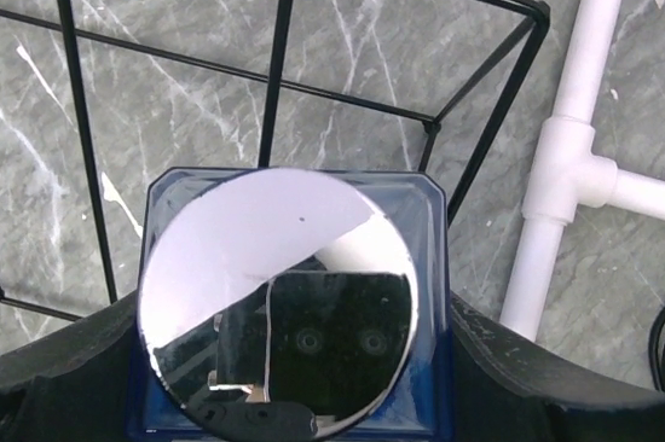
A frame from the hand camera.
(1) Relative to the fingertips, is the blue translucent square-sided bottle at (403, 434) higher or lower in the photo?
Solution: lower
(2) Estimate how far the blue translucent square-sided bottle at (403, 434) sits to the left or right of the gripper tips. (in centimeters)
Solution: right 2.1 cm
